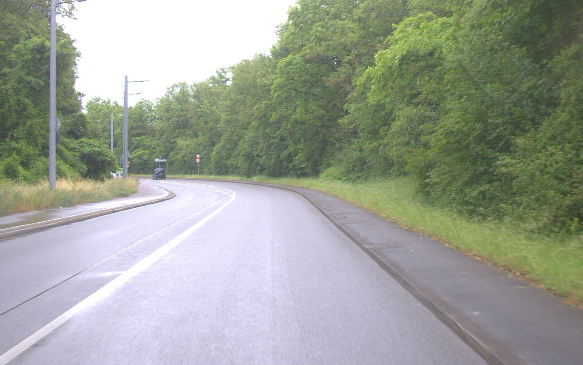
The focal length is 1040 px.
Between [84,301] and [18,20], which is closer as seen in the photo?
[84,301]

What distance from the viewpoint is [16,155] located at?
59490mm

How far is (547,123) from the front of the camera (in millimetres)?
23494

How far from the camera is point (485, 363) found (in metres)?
7.91

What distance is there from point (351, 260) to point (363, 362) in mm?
8552

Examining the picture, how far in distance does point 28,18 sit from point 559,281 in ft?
195

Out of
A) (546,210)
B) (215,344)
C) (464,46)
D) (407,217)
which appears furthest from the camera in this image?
(464,46)

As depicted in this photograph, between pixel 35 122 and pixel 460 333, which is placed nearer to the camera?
pixel 460 333

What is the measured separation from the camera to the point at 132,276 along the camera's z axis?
578 inches

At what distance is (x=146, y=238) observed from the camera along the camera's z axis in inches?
904

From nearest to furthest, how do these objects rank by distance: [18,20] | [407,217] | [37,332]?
[37,332]
[407,217]
[18,20]

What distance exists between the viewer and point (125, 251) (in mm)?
19063

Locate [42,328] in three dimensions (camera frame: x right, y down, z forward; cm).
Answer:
(-240, 145, 1010)

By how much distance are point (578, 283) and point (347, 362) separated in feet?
12.3

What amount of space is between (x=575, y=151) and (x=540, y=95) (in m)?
3.28

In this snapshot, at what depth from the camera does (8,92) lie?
2552 inches

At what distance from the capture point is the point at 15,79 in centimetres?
6898

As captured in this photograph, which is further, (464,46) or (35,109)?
(35,109)

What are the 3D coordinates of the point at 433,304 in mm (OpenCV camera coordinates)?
(1541, 1343, 11177)

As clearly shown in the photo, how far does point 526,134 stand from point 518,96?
1.63m

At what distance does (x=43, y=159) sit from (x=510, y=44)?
4094cm

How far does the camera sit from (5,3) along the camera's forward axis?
231ft

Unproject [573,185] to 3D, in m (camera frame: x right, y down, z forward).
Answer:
(5.36, 0.13, 19.66)
